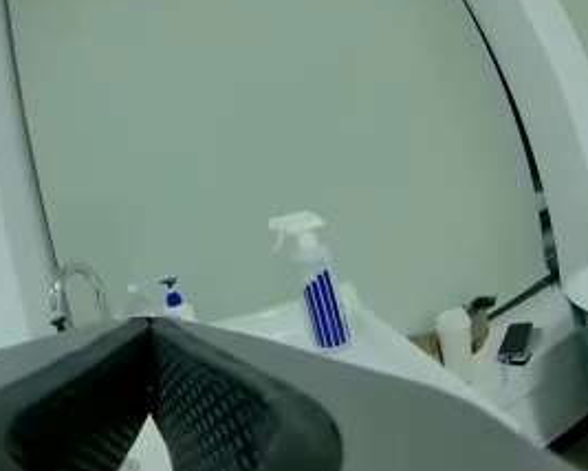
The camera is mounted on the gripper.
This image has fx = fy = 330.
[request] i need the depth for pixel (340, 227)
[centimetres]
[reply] 96.0 cm
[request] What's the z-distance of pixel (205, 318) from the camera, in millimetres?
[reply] 925 mm
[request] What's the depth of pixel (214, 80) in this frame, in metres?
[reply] 0.845 m
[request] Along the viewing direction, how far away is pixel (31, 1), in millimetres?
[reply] 685 mm
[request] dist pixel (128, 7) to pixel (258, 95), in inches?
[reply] 19.8 in
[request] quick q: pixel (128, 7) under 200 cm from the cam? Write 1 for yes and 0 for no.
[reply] 1
